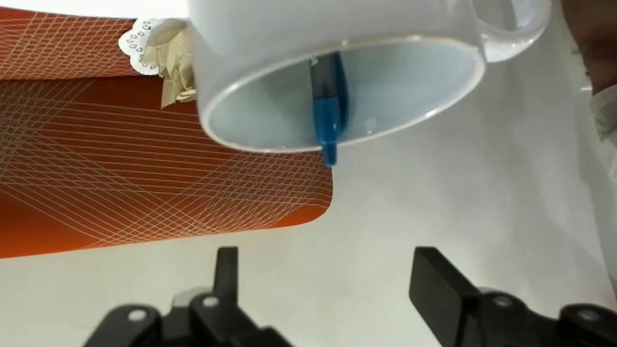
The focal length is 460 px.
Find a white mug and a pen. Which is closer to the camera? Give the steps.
White mug: pixel (312, 27), depth ≈ 11.4 cm
Pen: pixel (328, 113), depth ≈ 18.3 cm
Comparison: 11.4 < 18.3
Closer to the camera: white mug
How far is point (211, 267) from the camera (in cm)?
112.9
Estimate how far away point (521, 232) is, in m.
1.262
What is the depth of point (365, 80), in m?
0.185
